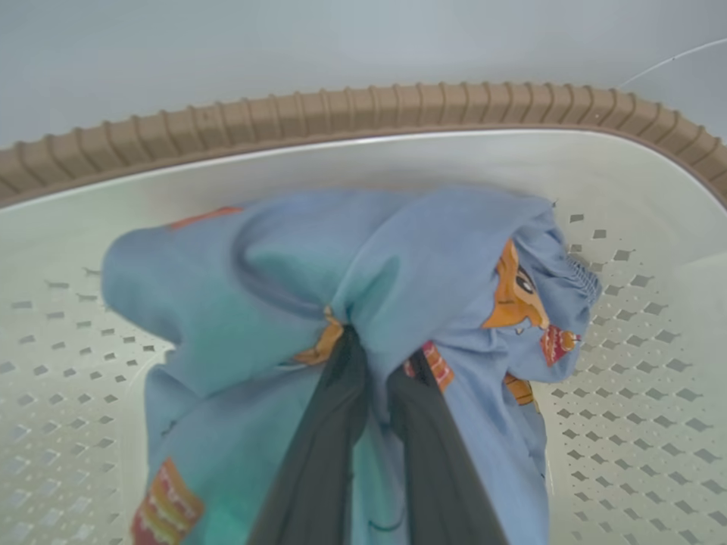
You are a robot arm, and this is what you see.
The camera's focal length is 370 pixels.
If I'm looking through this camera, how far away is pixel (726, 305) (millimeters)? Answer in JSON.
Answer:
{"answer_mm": 108}
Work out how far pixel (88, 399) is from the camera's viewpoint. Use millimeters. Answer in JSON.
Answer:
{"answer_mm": 160}
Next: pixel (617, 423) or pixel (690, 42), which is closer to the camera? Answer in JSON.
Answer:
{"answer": "pixel (690, 42)"}
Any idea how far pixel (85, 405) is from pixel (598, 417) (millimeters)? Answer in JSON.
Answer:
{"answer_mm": 229}
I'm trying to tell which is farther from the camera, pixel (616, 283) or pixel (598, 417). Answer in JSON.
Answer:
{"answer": "pixel (598, 417)"}
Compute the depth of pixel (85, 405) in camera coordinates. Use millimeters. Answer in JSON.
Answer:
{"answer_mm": 160}
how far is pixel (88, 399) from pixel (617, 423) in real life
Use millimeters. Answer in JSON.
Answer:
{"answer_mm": 231}
